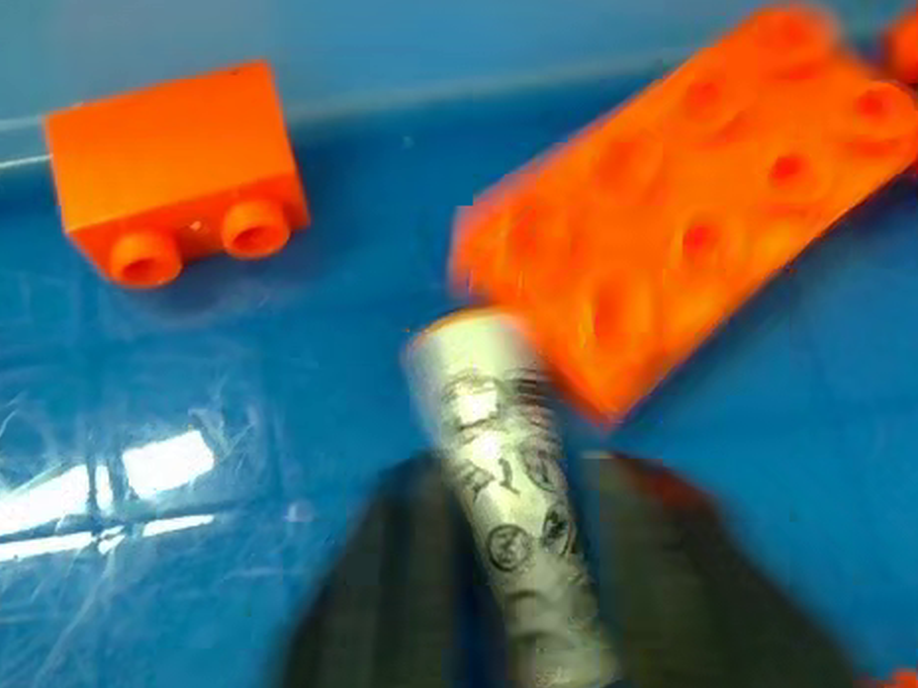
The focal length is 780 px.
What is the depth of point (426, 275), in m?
0.115
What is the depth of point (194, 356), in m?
0.114
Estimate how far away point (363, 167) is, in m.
0.120
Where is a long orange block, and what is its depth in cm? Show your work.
Location: (632, 238)
Opposite edges: (618, 111), (764, 280)
Size in pixels = √((764 − 618)² + (280 − 111)²) = 223 px
Actual size ≈ 3.0 cm
Depth = focal length × actual size / size in pixels = 780 × 3.0 / 223 = 10.5 cm
